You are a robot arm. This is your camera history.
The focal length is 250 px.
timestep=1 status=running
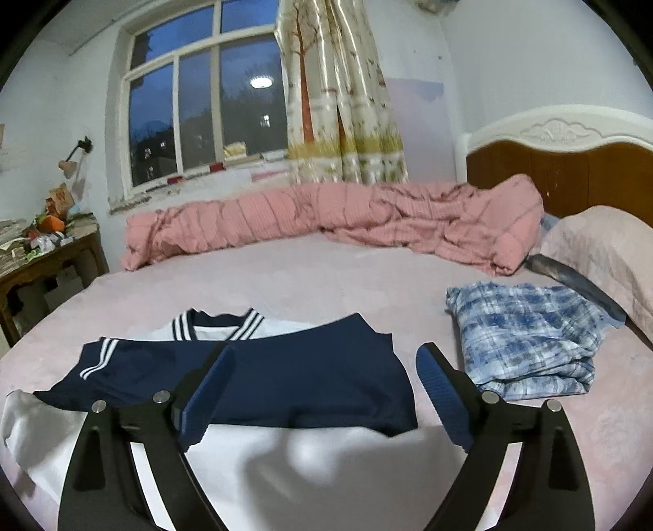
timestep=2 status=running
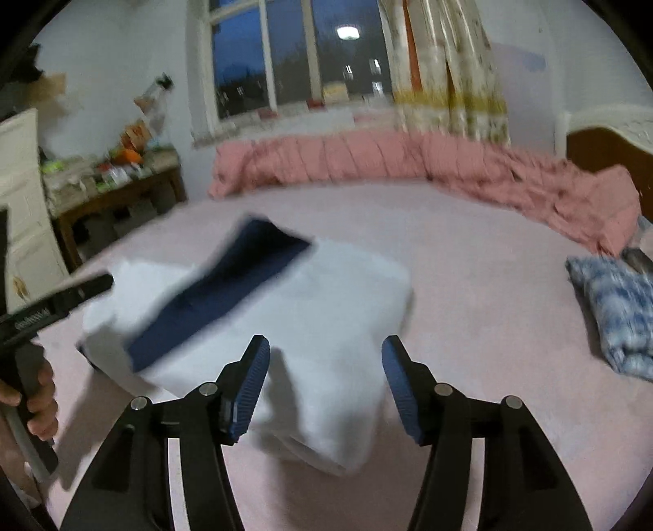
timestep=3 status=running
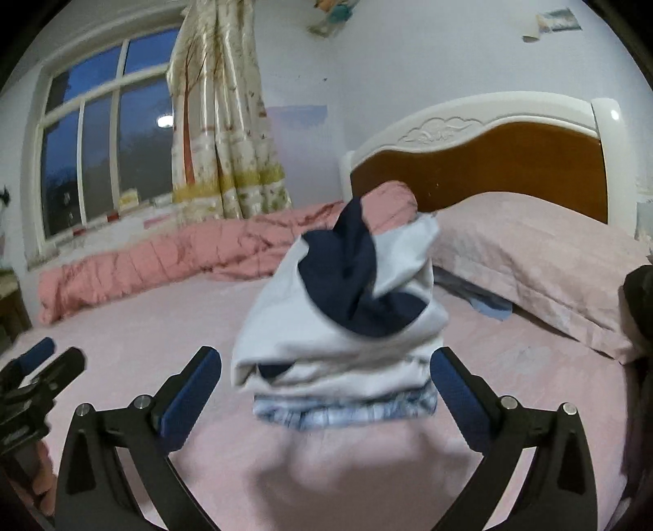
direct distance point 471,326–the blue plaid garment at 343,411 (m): 0.241
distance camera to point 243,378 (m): 0.223
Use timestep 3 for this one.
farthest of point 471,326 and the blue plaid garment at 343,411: point 471,326
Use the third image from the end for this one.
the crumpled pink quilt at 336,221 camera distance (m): 0.897
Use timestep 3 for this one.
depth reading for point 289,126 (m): 1.281
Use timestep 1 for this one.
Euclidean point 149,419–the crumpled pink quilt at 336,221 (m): 0.881
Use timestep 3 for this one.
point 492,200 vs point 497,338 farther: point 492,200
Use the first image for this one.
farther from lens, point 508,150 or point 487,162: point 487,162
